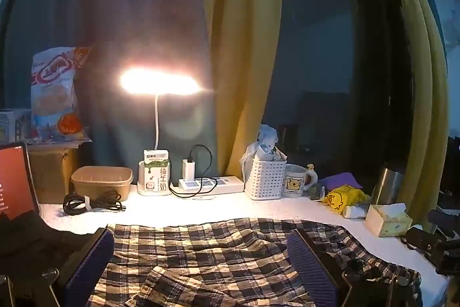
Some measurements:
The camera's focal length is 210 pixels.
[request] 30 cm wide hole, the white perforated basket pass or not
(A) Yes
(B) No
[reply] (A) Yes
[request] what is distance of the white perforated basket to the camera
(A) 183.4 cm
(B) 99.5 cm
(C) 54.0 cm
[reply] (C) 54.0 cm
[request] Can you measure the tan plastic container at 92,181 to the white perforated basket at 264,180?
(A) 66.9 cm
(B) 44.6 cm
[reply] (B) 44.6 cm
